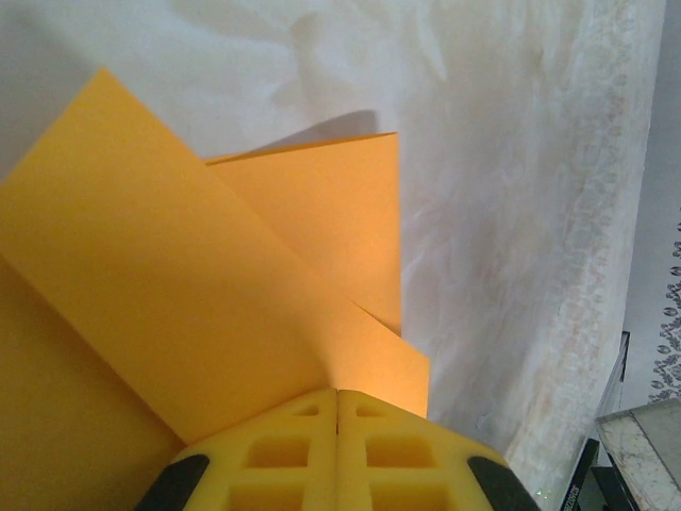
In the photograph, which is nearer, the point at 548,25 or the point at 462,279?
the point at 462,279

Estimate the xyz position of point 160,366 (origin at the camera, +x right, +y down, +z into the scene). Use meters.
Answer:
(-0.026, 0.016, 0.062)

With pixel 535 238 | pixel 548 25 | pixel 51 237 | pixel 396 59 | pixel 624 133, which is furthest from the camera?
pixel 624 133

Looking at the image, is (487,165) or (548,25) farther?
(548,25)

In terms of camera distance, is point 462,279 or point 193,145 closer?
point 193,145

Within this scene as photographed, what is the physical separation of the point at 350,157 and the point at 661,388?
2.356 feet

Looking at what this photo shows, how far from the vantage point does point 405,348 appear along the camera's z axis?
113 mm

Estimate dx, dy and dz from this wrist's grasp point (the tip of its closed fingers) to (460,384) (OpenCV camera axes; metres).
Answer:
(0.047, 0.013, 0.063)

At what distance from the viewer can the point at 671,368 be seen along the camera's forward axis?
57.5cm

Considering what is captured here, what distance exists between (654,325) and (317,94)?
670mm

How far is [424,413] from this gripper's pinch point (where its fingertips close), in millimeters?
45

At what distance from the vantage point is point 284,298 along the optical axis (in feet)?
0.256

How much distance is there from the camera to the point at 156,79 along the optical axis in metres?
0.059

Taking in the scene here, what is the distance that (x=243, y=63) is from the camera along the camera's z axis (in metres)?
0.068

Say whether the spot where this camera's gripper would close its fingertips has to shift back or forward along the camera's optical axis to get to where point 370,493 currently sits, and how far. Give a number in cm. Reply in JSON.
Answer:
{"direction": "back", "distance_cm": 3.7}

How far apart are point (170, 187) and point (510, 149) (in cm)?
13.9

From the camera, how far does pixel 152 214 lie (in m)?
0.059

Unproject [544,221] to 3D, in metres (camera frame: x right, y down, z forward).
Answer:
(0.105, -0.019, 0.208)

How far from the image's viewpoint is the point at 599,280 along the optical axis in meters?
0.354

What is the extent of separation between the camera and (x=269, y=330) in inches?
3.00

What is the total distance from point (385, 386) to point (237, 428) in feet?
0.151

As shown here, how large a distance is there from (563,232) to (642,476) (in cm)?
16.7

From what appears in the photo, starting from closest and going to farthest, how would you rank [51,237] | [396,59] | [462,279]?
[51,237]
[396,59]
[462,279]

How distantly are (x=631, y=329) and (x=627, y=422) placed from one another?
59.6 cm

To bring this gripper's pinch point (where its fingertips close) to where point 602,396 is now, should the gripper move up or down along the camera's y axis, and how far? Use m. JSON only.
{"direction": "down", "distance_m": 0.127}

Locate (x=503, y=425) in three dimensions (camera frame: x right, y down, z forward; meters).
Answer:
(0.084, 0.082, 0.206)

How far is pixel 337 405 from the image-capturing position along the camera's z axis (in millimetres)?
83
